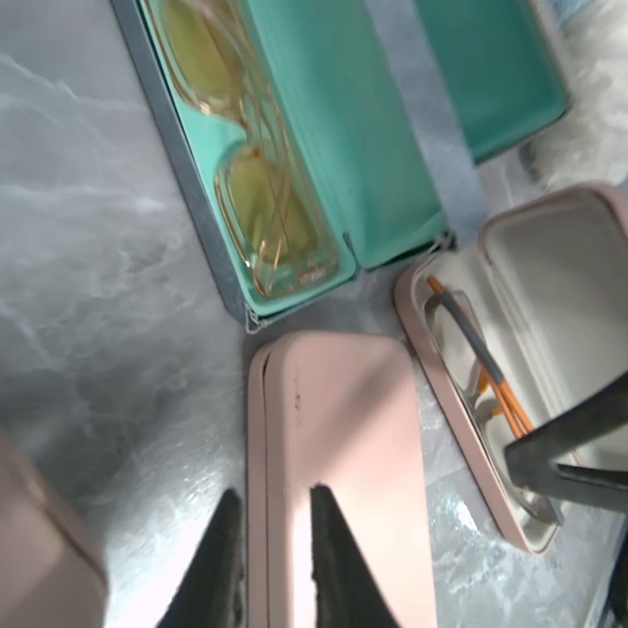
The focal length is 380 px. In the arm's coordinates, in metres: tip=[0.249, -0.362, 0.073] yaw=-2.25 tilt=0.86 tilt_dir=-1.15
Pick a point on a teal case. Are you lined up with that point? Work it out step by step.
Teal case: pixel (315, 126)
Spot straight below the gripper: (216, 466)
Gap right in the image ≈ 0.029 m
Gap up in the image ≈ 0.131 m
Image right, in the arm's axes = (cos(yaw), sin(yaw)) = (cos(-2.25), sin(-2.25)) = (-0.628, -0.778)
Image up, in the arm's axes = (-sin(yaw), cos(yaw)) = (0.778, -0.628)
Move = gap right × image right + gap up × image up = 0.029 × (-0.628, -0.778) + 0.131 × (0.778, -0.628) = (0.084, -0.105) m
New position = tip + move = (0.249, -0.362) + (0.084, -0.105) = (0.333, -0.467) m
Length of the move = √(0.084² + (-0.105)²) = 0.134 m
Lined up (within 0.02 m)? 0.134 ≥ 0.02, so no
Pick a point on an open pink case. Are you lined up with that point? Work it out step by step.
Open pink case: pixel (580, 313)
Spot straight below the gripper: (216, 466)
Gap right in the image ≈ 0.182 m
Gap up in the image ≈ 0.064 m
Image right, in the arm's axes = (cos(yaw), sin(yaw)) = (cos(-2.25), sin(-2.25)) = (-0.628, -0.778)
Image up, in the arm's axes = (-sin(yaw), cos(yaw)) = (0.778, -0.628)
Move = gap right × image right + gap up × image up = 0.182 × (-0.628, -0.778) + 0.064 × (0.778, -0.628) = (-0.065, -0.182) m
New position = tip + move = (0.249, -0.362) + (-0.065, -0.182) = (0.184, -0.544) m
Length of the move = √((-0.065)² + (-0.182)²) = 0.193 m
Lined up (within 0.02 m)? 0.193 ≥ 0.02, so no
